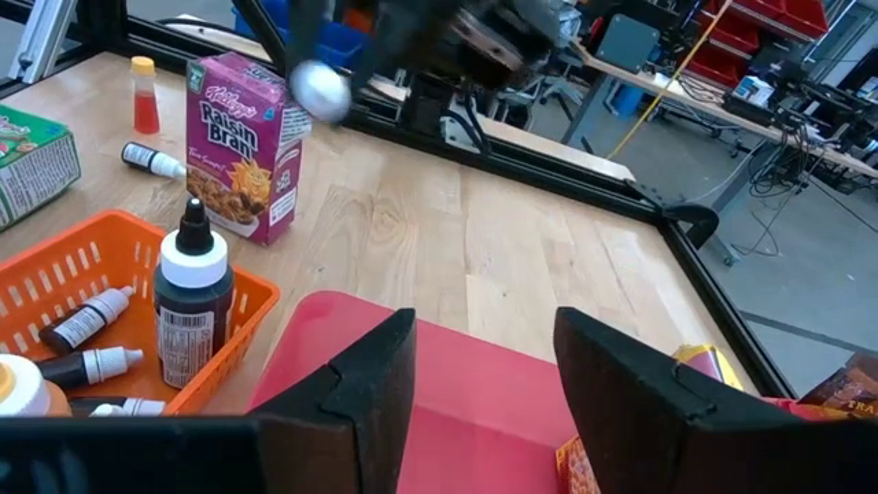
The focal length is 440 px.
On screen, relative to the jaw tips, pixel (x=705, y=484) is lower.
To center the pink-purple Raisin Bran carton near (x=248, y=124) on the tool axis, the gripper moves 14 cm left and 3 cm up.
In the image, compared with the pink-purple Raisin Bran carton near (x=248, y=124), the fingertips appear lower.
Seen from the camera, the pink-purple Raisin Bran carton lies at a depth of 28 cm.
